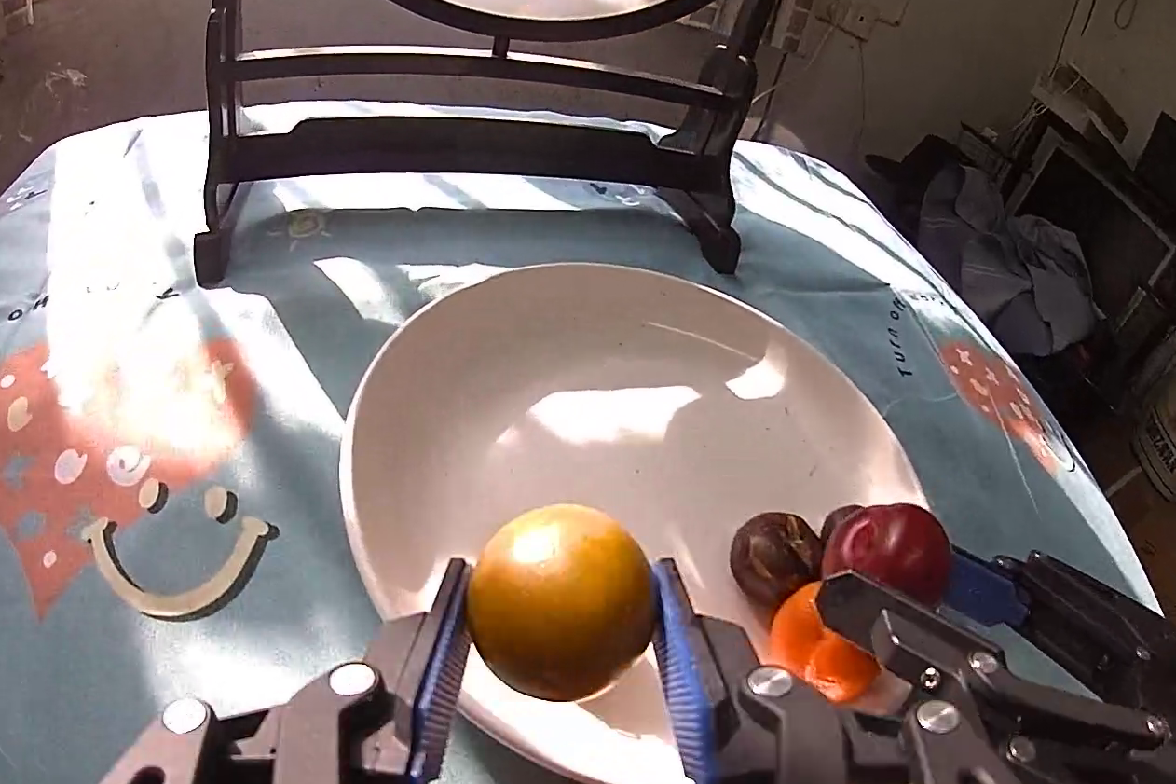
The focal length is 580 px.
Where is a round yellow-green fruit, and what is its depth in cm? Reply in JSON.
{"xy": [559, 598], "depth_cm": 9.7}
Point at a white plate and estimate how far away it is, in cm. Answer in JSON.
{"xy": [465, 393], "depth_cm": 24.7}
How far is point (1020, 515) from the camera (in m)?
0.280
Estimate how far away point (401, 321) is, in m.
0.271
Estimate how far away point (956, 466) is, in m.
0.297
